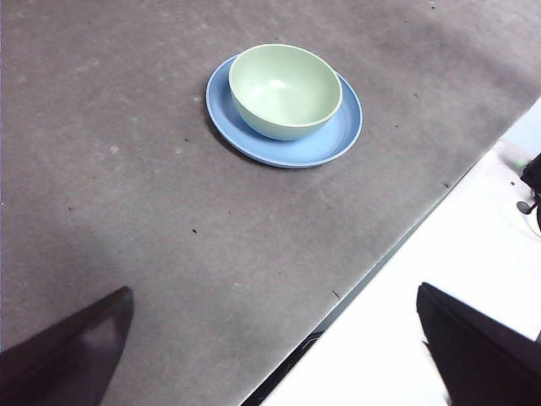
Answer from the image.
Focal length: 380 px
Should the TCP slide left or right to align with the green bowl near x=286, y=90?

right

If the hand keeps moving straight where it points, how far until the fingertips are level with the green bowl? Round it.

I'd say 0.44 metres.

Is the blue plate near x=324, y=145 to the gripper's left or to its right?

Confirmed: right.

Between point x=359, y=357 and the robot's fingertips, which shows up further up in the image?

In the image, the robot's fingertips appear further up.

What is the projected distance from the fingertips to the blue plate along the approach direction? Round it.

0.37 metres more.

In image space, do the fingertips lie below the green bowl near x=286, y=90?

Yes.

